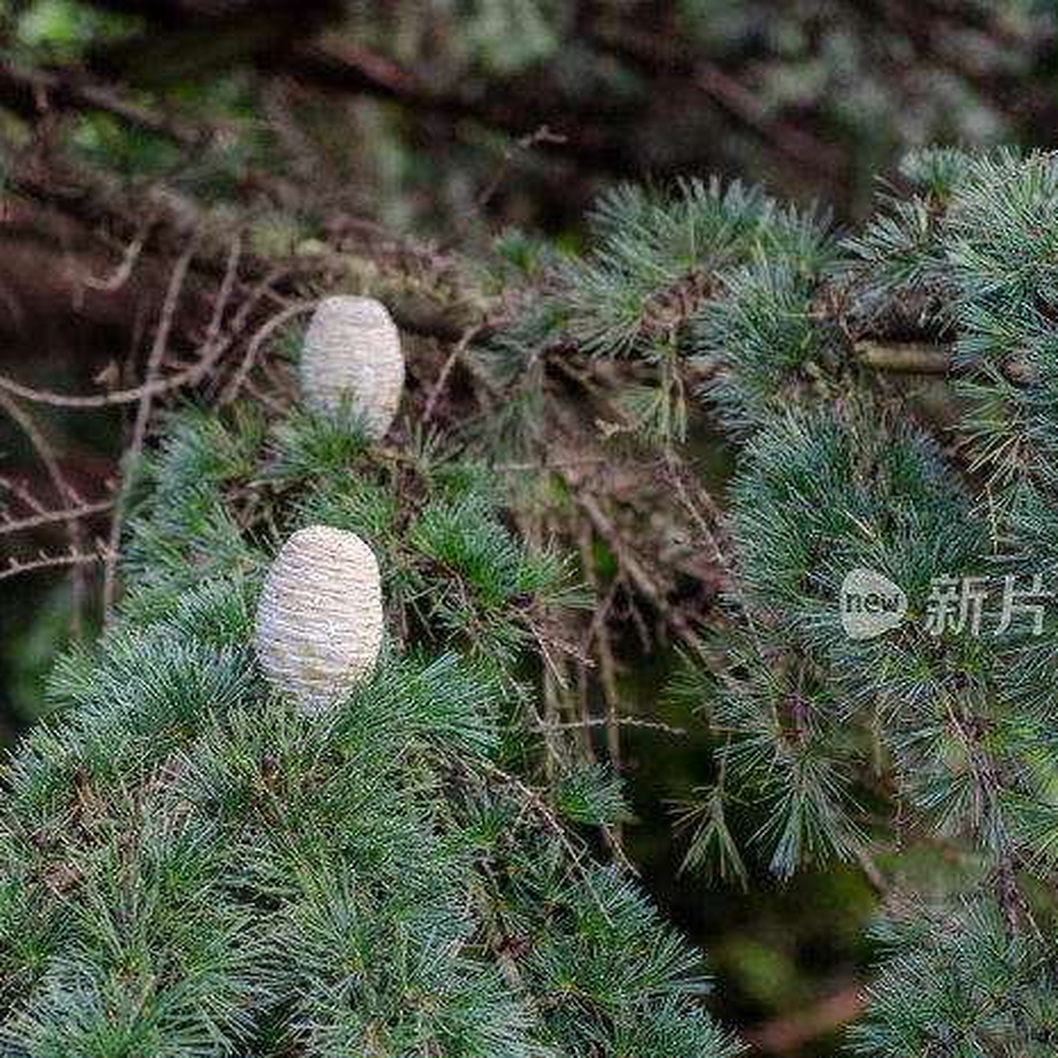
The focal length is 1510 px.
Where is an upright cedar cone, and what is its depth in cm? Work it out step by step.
Position in the image: (319, 617)
Edge pixels: (306, 711), (333, 529)
Size in pixels = √((333 - 306)² + (711 - 529)²) = 184 px
Actual size ≈ 8.2 cm
Depth = focal length · actual size / size in pixels = 1510 · 8.2 / 184 = 67.3 cm
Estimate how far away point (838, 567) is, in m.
0.688
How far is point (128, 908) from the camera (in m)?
0.565
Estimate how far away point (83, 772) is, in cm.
60.4
